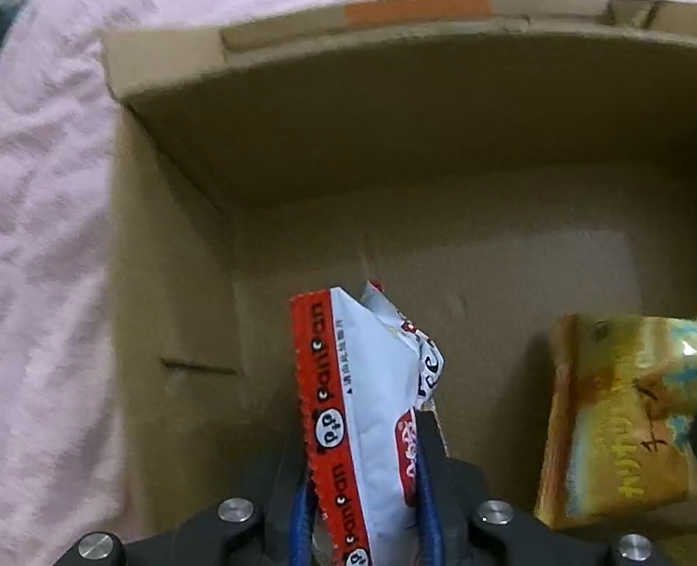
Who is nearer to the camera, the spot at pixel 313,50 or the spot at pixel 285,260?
The spot at pixel 313,50.

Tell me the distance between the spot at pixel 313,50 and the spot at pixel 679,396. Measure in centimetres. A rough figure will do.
About 15cm.

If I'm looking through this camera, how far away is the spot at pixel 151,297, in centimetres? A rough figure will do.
About 13cm.

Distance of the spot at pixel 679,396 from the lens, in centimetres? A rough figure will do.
About 12cm.

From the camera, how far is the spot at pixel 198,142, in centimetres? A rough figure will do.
About 15cm.

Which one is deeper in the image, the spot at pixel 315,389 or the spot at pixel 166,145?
The spot at pixel 166,145.

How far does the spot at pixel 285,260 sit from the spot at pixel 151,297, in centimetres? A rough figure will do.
About 9cm.

